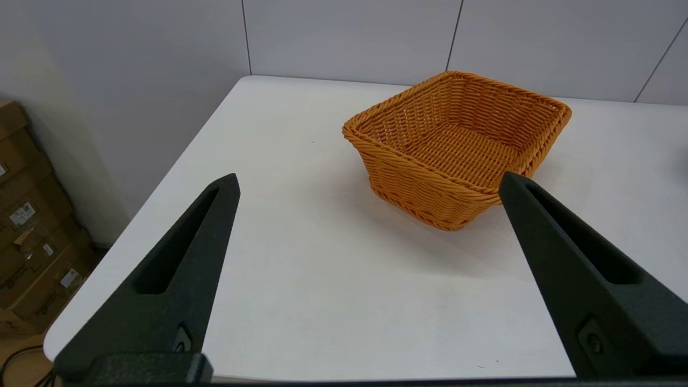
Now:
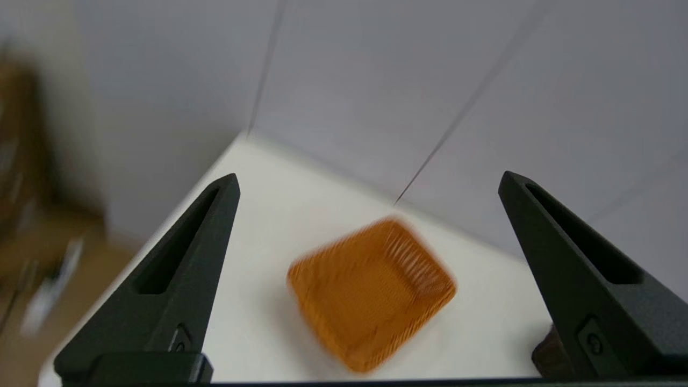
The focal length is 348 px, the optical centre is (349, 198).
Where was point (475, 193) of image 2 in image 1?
[535, 21]
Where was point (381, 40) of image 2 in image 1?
out of view
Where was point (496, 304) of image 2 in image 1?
[622, 137]
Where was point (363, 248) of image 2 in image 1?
[428, 112]
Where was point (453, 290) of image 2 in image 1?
[567, 110]
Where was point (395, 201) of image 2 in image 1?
hidden
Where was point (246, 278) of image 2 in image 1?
[299, 177]
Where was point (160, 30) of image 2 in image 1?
out of view
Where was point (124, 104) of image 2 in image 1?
[113, 92]
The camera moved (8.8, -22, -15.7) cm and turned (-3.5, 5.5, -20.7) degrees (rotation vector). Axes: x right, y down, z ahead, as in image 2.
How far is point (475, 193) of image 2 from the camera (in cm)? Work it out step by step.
Match in image 1: (535, 21)
Lens distortion: small
Without the rotation = (535, 21) rotated by (3.5, -5.5, 20.7) degrees = (551, 75)
Parallax in y = 75 - 193 = -118 px
Pixels from centre = 75 - 198 = -123 px
Depth = (focal length × move down - pixels from centre × move ahead) / parallax = (348 × (-22) - (-123) × (-15.7)) / (-118) = (-7656 - 1931.1) / (-118) = -9587.1 / (-118) = 81.2 cm
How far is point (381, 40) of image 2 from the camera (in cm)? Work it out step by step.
Match in image 1: out of view, so can't triangulate
Estimated depth ≈ 61.1 cm
